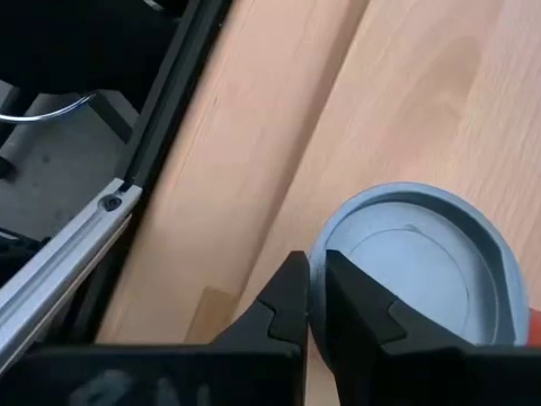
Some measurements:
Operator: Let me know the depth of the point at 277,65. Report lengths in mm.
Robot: 243
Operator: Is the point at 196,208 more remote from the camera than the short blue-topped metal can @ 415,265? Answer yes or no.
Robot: yes
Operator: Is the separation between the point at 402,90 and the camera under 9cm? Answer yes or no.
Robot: no
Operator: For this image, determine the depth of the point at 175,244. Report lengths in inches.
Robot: 9.2
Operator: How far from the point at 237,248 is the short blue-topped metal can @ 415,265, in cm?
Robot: 13.6
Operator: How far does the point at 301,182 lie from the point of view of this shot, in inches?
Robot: 7.5
